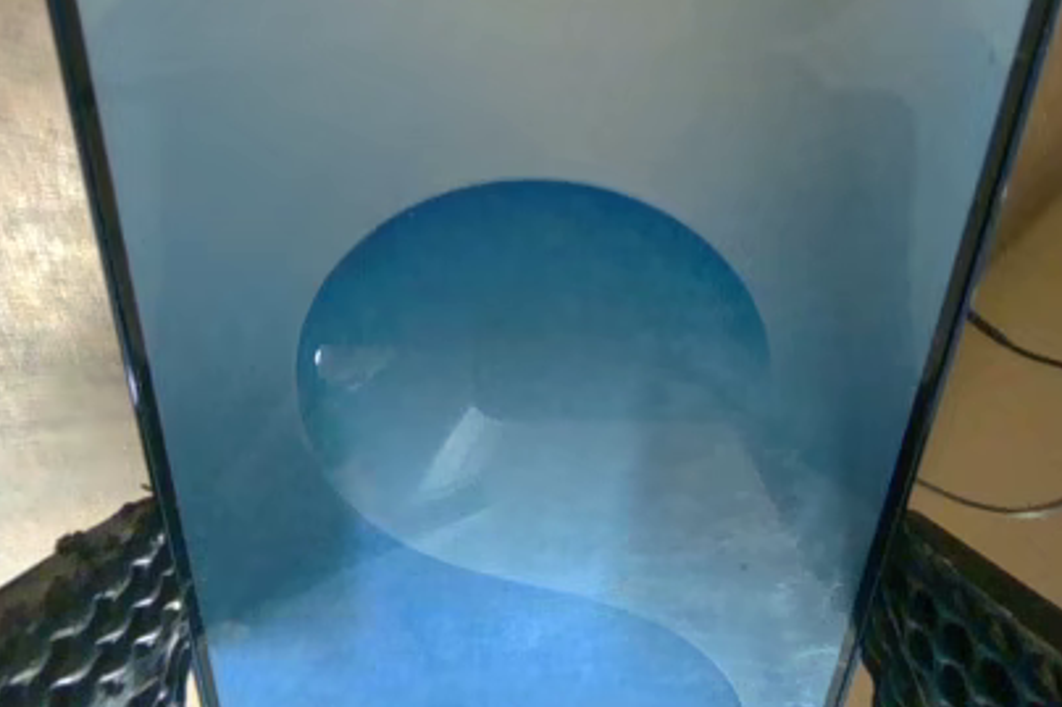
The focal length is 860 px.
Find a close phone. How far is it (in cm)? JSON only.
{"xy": [553, 69], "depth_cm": 6.9}
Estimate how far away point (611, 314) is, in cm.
7.8
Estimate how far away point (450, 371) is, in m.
0.081
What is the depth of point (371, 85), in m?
0.070
